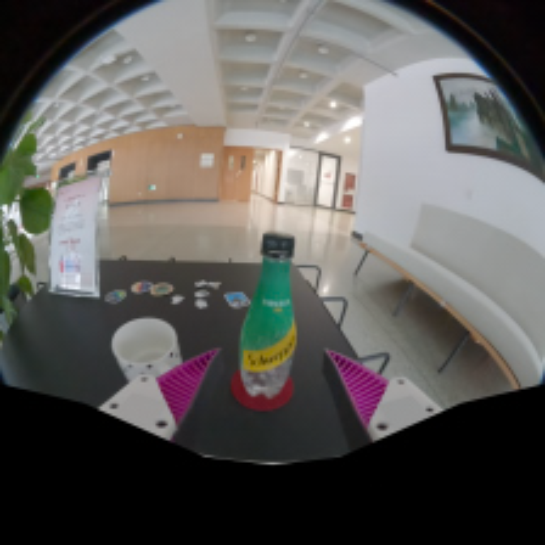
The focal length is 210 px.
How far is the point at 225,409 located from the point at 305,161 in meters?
7.46

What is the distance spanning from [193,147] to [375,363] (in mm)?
7815

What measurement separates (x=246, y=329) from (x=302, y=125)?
743.8 cm

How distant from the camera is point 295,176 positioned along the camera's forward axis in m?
6.62

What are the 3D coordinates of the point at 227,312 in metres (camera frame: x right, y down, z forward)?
(-0.095, 0.085, 0.436)

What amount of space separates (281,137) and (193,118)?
10.335 feet

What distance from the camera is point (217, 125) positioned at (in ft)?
18.92

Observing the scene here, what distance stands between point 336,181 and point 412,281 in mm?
6717

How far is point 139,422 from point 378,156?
3.52 meters

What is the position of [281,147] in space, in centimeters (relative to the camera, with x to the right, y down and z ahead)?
(28.8, -440.3, 659.9)

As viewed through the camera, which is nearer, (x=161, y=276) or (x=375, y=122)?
(x=161, y=276)

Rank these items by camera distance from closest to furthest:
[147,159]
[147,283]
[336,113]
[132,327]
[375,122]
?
[132,327] < [147,283] < [375,122] < [336,113] < [147,159]

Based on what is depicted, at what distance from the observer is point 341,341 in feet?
1.25

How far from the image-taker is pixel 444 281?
81.4 cm

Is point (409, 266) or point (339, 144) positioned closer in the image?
point (409, 266)

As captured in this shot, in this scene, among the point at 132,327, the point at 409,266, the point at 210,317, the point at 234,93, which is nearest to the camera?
the point at 132,327

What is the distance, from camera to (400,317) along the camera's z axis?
120.4cm

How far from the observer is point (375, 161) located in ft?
8.77

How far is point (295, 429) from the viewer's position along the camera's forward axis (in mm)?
208

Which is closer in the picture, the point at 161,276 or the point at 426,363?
the point at 161,276

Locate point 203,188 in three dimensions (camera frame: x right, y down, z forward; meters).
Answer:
(-2.402, -2.875, 6.678)

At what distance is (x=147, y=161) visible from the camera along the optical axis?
589.1 cm

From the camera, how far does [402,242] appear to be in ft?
7.51
